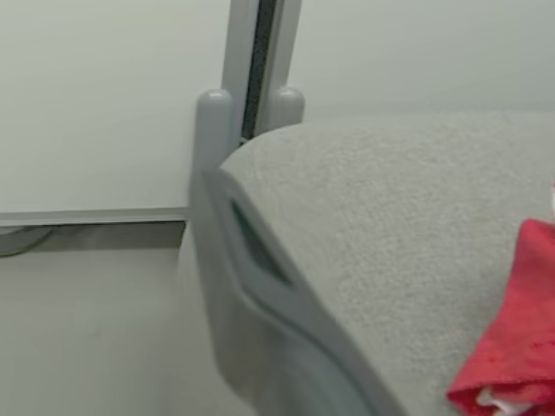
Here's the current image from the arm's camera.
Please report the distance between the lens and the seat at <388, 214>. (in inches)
Roughly 16.6 inches from the viewpoint.
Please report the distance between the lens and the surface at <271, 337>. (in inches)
Roughly 3.3 inches from the viewpoint.
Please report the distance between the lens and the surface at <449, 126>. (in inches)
Roughly 20.8 inches from the viewpoint.
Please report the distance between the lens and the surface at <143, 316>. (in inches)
Roughly 32.1 inches from the viewpoint.
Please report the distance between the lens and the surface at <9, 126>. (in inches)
Roughly 28.8 inches from the viewpoint.
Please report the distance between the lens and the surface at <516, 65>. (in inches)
Roughly 34.2 inches from the viewpoint.
